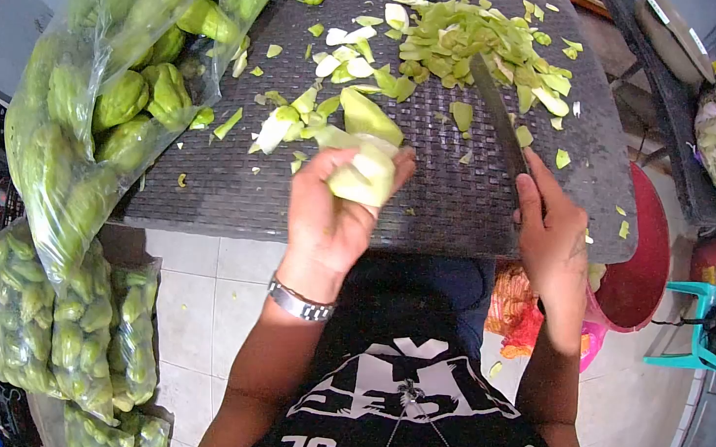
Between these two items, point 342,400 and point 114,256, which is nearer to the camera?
point 342,400

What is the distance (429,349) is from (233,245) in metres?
0.894

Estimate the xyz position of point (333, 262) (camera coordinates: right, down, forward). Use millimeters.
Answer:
(-22, 35, 268)

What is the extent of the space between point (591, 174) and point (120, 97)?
2.211 ft

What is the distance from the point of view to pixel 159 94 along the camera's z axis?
32.7cm

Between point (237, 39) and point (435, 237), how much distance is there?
1.386 ft

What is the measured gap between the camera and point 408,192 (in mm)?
370

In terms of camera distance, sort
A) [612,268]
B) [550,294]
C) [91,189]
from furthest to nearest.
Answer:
1. [612,268]
2. [91,189]
3. [550,294]

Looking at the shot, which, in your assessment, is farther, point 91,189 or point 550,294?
point 91,189

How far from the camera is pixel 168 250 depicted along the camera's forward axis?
101.1 centimetres

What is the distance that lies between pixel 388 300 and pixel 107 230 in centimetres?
106.1

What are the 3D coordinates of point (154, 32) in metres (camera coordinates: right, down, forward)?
(-0.261, -0.256, 0.272)

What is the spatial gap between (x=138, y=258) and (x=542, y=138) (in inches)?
49.86

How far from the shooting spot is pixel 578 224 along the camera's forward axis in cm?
23.0

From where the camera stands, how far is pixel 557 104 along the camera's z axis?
37.4 cm

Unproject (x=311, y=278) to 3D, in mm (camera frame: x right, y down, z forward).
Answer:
(-41, 49, 265)

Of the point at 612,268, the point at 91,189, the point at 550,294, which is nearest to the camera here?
the point at 550,294

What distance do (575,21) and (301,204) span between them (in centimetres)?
69.5

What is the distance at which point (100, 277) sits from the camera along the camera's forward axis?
2.317ft

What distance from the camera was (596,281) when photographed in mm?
756

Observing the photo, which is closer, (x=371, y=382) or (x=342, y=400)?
(x=342, y=400)

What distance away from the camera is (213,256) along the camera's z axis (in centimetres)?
102.8

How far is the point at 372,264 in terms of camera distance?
1.168ft
